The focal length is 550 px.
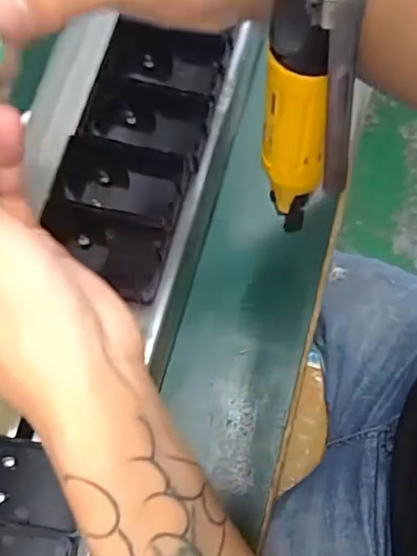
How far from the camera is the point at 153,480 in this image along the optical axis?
0.195 meters

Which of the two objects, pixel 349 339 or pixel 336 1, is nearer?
pixel 336 1

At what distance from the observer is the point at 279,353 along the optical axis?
361 millimetres

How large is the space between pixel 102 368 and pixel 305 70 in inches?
5.42

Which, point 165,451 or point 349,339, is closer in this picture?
point 165,451

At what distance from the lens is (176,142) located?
379mm

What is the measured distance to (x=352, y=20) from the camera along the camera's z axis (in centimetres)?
21.1

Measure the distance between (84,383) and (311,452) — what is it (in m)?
0.465

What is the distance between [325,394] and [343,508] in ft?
0.531

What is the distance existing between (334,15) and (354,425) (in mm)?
418

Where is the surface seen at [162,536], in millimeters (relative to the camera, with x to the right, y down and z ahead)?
(-17, 100, 192)

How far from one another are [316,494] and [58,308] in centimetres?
39.2

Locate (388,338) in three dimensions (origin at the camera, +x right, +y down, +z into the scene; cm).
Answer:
(19.5, 7.1, 58.2)

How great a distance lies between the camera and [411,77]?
0.347 m

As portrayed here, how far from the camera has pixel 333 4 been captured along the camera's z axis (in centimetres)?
20.7

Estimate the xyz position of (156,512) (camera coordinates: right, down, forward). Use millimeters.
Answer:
(-20, 89, 192)

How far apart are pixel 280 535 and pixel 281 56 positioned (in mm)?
402

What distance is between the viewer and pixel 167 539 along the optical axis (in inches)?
7.60

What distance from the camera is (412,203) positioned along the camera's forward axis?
4.117ft

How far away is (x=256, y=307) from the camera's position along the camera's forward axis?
1.243 feet
